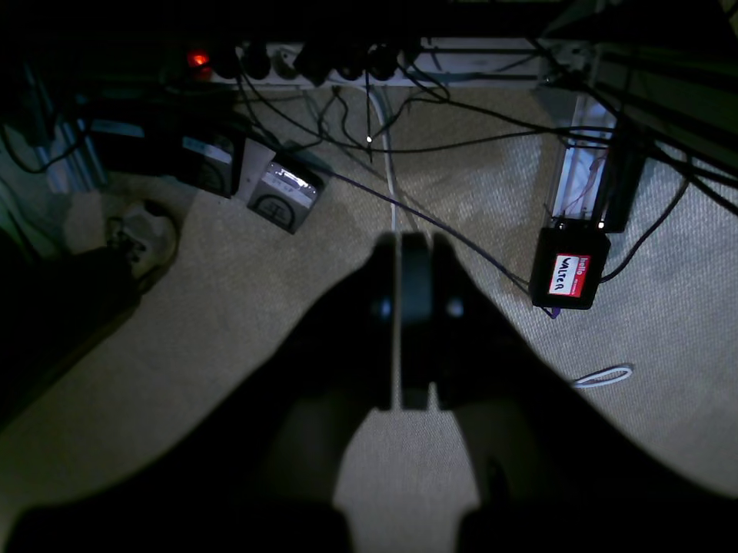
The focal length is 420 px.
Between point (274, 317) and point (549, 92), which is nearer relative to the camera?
point (549, 92)

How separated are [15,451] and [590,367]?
58.04 inches

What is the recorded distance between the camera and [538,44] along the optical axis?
0.432m

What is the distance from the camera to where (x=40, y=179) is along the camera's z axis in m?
0.732

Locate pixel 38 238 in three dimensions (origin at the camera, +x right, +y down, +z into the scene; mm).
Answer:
(-587, -67, 800)

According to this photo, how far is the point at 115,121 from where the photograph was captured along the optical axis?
64.0cm

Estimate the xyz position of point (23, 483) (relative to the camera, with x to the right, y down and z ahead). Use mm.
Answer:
(-1002, 605, 1295)

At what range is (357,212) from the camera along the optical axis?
0.663 metres

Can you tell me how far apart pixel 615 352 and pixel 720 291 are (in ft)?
0.610

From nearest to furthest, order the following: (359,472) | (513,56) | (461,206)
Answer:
(513,56) → (461,206) → (359,472)

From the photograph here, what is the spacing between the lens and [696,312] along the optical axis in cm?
62.2

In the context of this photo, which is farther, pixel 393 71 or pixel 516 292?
pixel 516 292

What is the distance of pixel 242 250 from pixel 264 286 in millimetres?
76

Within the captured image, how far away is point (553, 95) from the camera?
512 millimetres

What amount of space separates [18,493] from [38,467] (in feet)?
0.645

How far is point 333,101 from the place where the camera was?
23.10 inches

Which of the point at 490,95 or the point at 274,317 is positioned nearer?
the point at 490,95

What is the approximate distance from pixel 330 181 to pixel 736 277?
635mm

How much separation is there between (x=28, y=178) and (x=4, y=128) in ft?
0.263

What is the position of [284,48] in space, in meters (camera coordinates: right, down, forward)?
(-0.094, -0.257, 0.482)

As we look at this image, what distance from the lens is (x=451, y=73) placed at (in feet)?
1.601

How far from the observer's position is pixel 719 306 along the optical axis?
1.999 feet

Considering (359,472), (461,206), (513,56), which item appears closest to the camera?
(513,56)
